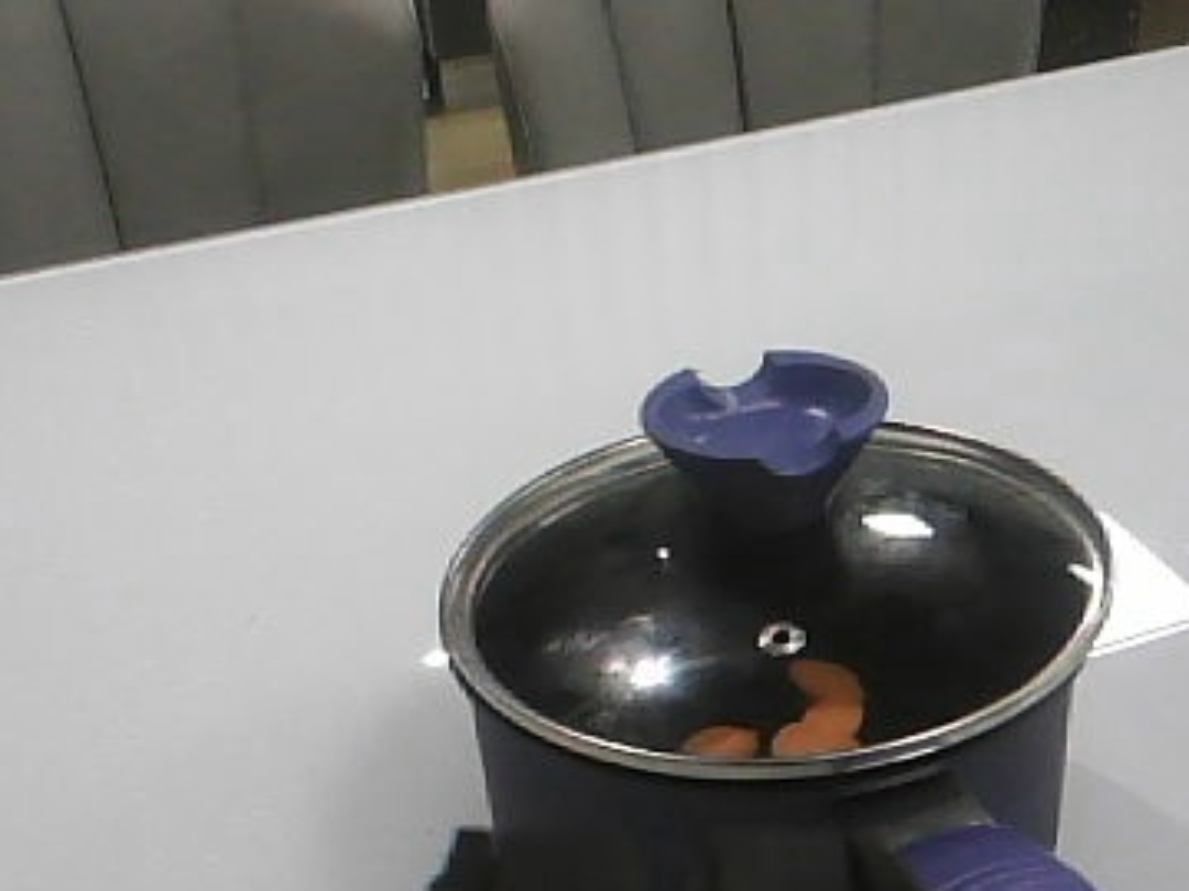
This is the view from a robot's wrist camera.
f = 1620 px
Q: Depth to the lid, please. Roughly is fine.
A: 395 millimeters
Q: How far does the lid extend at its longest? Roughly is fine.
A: 168 millimeters
